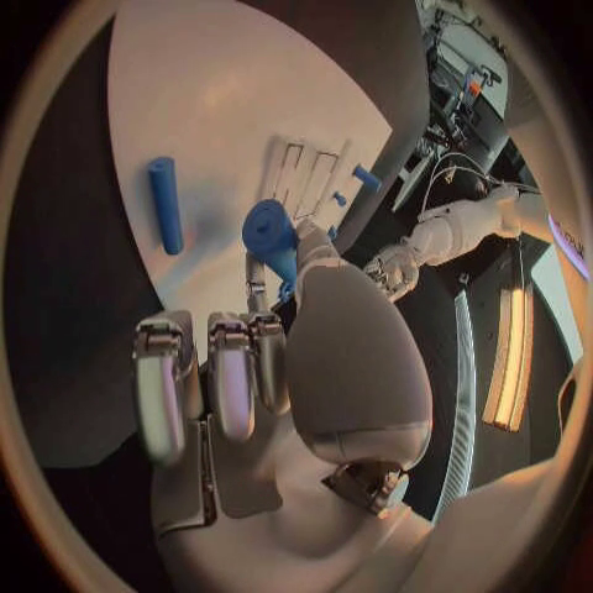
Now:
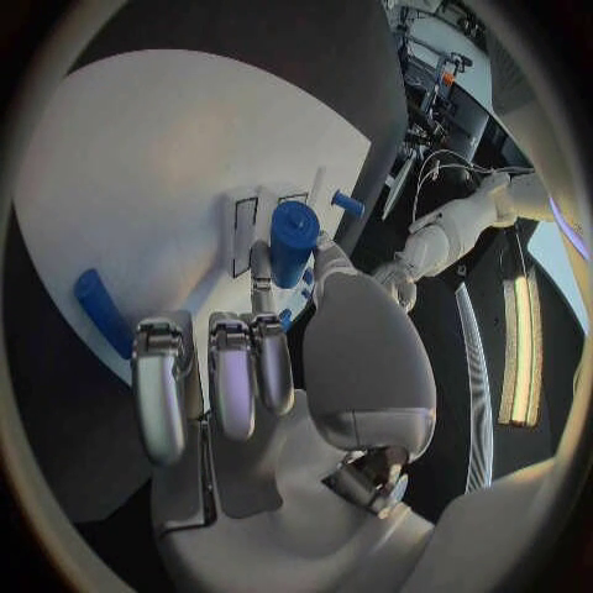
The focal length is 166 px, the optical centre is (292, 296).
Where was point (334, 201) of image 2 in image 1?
[355, 173]
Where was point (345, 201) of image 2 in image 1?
[364, 176]
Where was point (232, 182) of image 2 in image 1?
[285, 128]
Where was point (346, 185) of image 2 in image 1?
[367, 162]
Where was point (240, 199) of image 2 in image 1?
[291, 143]
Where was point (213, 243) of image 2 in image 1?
[259, 175]
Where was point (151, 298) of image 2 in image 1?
[200, 207]
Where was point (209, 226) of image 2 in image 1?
[260, 159]
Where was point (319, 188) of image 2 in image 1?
[344, 157]
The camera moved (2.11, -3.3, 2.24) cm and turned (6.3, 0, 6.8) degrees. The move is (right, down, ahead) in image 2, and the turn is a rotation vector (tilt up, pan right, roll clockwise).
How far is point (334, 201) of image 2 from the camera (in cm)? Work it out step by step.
In image 1: (355, 173)
Lens distortion: too large to triangulate
Depth by eye ≈ 21.4 cm
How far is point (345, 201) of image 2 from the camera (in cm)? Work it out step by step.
In image 1: (364, 176)
Lens distortion: too large to triangulate
Depth by eye ≈ 20.6 cm
